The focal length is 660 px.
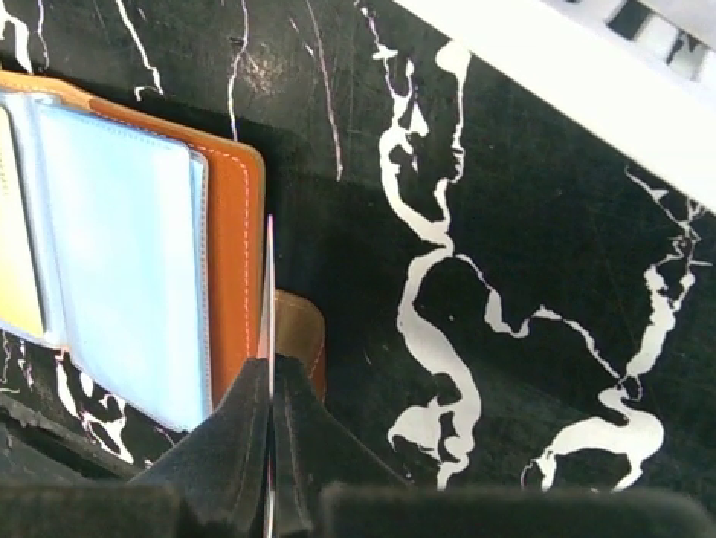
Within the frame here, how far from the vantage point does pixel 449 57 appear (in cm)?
13.7

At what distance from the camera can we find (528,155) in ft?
0.46

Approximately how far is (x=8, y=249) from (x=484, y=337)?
0.521 ft

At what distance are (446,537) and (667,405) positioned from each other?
134 millimetres

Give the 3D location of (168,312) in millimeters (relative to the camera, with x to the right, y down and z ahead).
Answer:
(-53, 12, 181)

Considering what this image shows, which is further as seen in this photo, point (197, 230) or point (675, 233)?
point (197, 230)

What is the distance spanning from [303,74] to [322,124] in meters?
0.01

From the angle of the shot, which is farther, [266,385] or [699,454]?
[699,454]

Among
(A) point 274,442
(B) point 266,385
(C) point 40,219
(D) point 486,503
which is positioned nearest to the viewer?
(D) point 486,503

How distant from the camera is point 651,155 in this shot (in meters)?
0.09

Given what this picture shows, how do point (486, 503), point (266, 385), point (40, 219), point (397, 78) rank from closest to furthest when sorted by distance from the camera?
point (486, 503) < point (266, 385) < point (397, 78) < point (40, 219)

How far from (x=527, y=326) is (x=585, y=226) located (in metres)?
0.03

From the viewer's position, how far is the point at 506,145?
14.0 cm

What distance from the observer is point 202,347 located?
182 mm

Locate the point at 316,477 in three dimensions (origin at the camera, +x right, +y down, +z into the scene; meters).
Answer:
(-0.005, 0.025, 0.080)

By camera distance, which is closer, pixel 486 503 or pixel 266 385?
pixel 486 503

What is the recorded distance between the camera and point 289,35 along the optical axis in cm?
15.0

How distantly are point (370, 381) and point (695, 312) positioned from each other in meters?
0.08

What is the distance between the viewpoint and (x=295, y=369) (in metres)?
0.13

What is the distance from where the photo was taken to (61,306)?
213mm

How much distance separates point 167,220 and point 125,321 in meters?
0.04

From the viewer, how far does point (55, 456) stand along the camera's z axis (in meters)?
0.30

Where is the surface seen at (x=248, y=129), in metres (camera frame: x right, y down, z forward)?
(-0.028, -0.035, 0.166)
